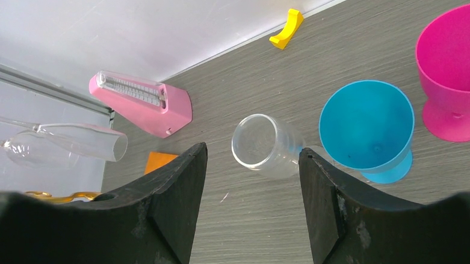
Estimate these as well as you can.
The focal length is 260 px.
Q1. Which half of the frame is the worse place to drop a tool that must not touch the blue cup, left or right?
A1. right

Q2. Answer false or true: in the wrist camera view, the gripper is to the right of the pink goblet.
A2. false

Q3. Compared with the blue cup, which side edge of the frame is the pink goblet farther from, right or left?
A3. left

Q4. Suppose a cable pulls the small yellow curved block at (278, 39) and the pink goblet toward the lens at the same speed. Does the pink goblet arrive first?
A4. yes

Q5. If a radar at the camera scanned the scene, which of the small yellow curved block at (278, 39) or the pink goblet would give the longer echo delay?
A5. the small yellow curved block

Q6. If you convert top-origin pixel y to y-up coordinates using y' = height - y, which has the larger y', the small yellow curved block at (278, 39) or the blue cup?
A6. the small yellow curved block

